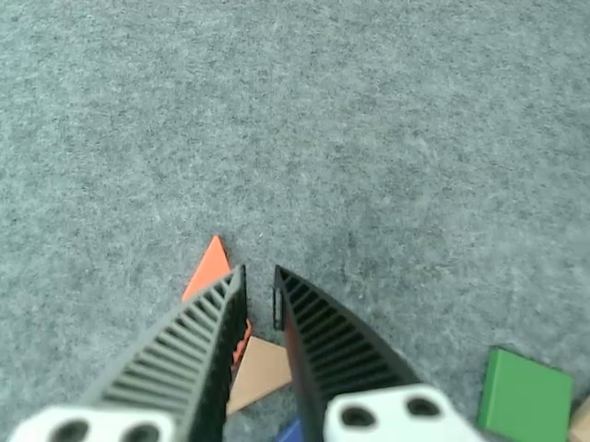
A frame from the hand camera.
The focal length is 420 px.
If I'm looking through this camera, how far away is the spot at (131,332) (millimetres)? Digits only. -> 186
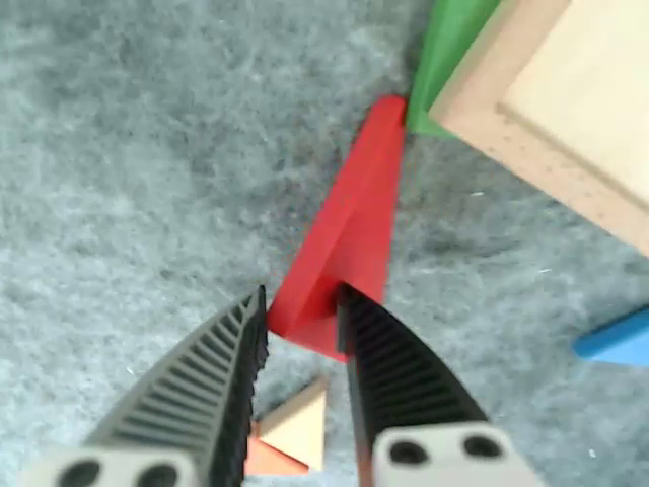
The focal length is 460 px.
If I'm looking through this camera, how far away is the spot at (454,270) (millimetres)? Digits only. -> 132
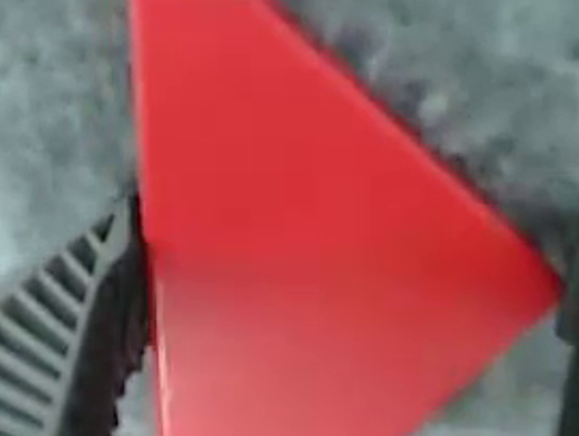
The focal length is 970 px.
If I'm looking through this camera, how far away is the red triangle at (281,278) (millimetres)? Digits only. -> 114
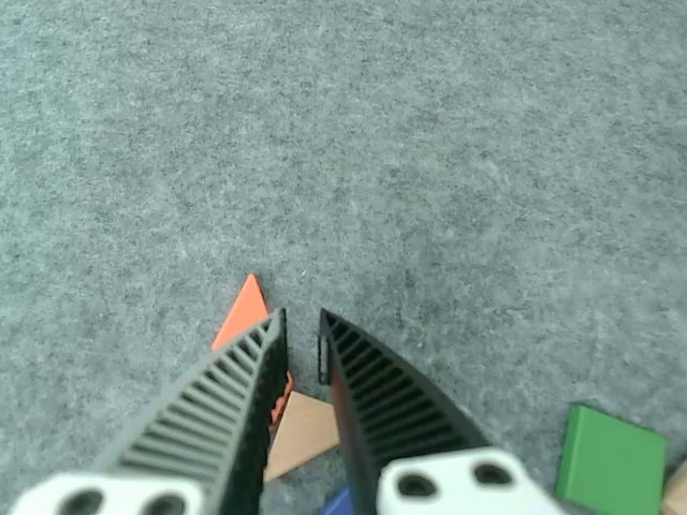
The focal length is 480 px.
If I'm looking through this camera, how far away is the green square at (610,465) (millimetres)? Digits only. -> 184
